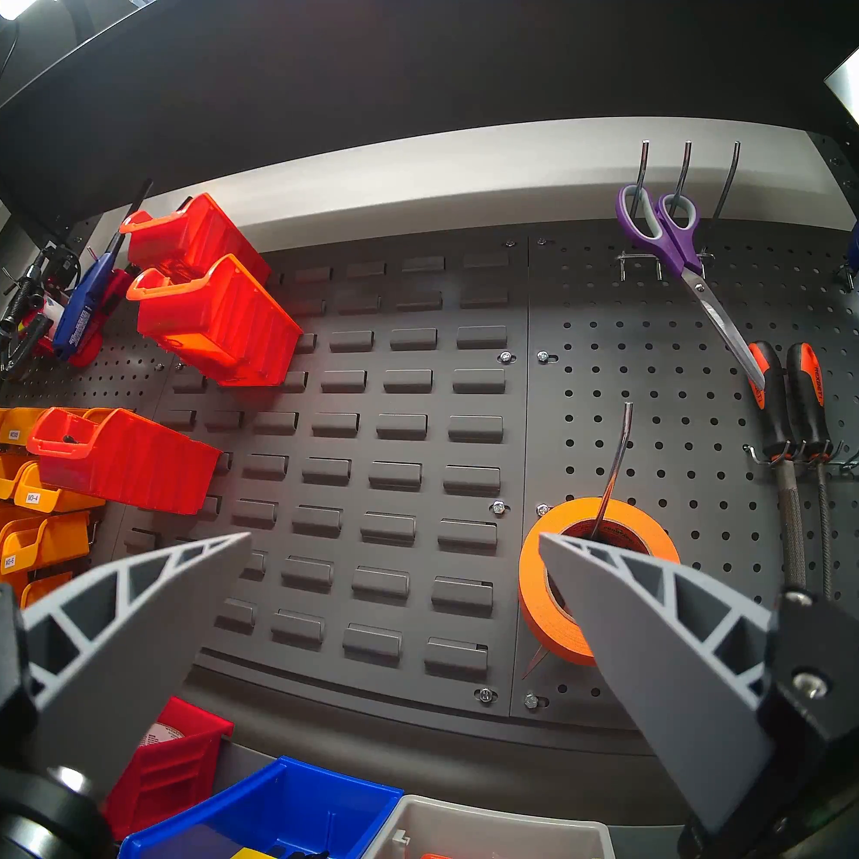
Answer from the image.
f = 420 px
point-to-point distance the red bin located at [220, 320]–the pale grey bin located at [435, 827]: 442mm.
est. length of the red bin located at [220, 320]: 171mm.
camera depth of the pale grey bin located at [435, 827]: 257mm.
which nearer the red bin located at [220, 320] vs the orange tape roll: The orange tape roll.
